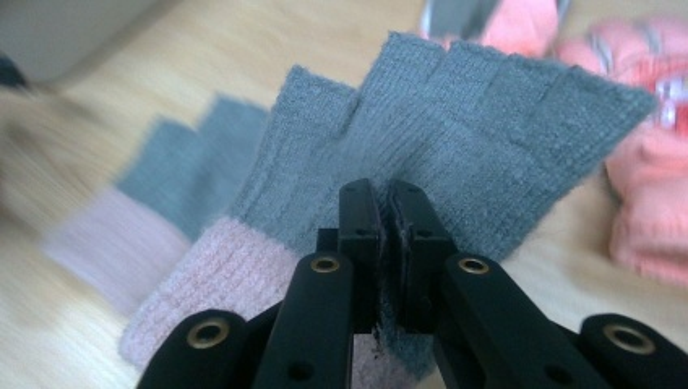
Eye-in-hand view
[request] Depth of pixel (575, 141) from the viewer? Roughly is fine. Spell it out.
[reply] ninety-nine millimetres
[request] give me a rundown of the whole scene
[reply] Black gripper jaws are closed on a grey knit piece with a pale pink band, over a light wood-look surface. A similar grey and pink piece lies blurred to the left, and soft-looking salmon-pink items sit on the right and at the top. Part of a greyish-beige object shows in the top left corner.
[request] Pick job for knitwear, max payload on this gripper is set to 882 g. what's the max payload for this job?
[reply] 882 g
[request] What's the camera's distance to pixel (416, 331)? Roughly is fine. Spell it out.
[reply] seventy-nine millimetres
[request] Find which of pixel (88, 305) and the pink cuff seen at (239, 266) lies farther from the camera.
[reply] pixel (88, 305)
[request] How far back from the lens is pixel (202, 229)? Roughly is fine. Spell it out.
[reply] two hundred eleven millimetres
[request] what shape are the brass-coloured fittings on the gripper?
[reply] Round, like rings
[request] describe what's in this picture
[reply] A black two-jaw gripper is holding a grey and pink knitted item above a light wooden surface, with a similar knitted item and some salmon-pink items nearby.
